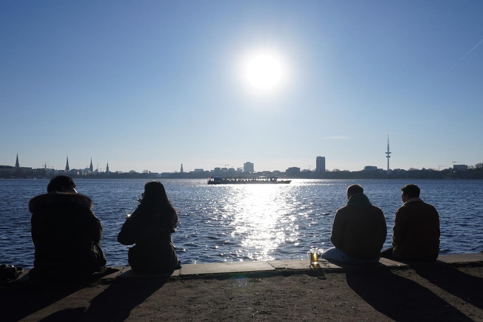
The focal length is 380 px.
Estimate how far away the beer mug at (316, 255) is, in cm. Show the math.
Endpoints: (314, 247), (314, 266)
Physical size ~ 30.6 cm
Size in the image = 266 - 247 = 19 px
Depth = focal length * physical size / size in the image = 380 * 30.6 / 19 = 612.0 cm
